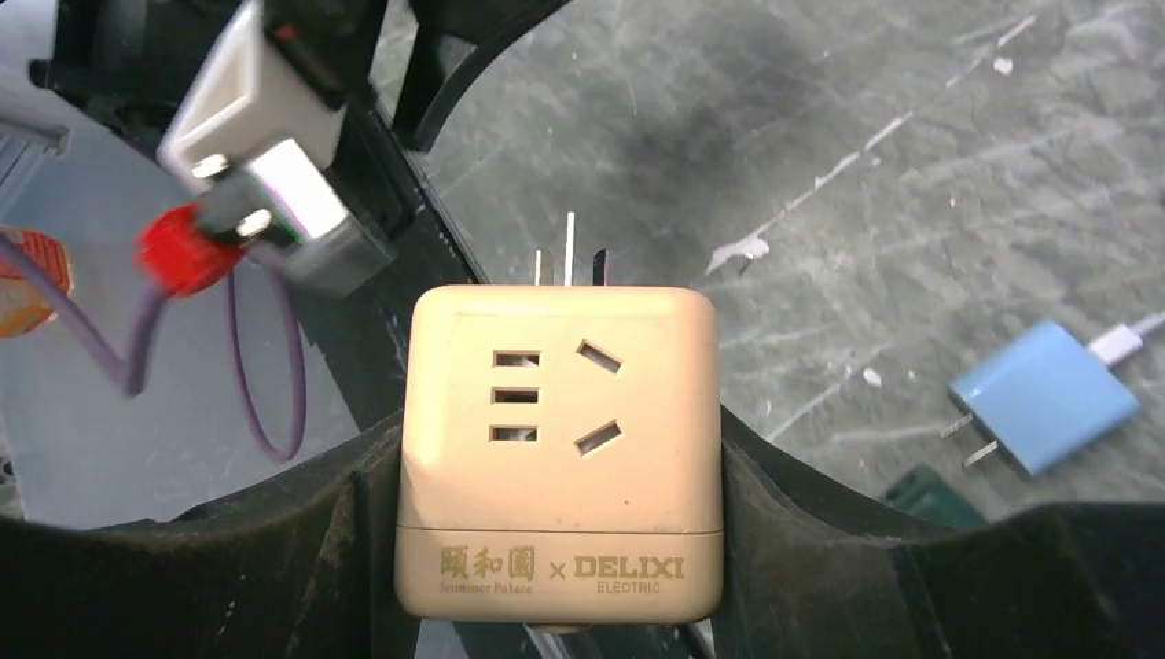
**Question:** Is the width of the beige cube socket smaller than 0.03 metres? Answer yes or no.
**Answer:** No

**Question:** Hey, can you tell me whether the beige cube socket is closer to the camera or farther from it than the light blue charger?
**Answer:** Closer

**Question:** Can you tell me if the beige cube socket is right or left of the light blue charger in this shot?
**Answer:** Left

